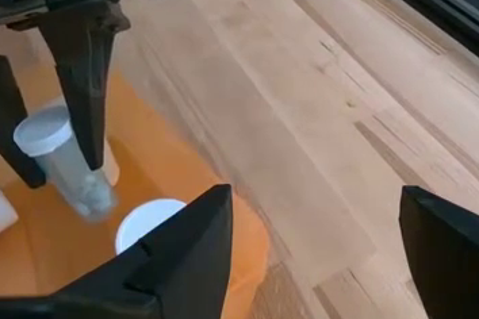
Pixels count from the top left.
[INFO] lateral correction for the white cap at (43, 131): Left
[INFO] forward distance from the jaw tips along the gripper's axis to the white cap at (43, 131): 8.9cm
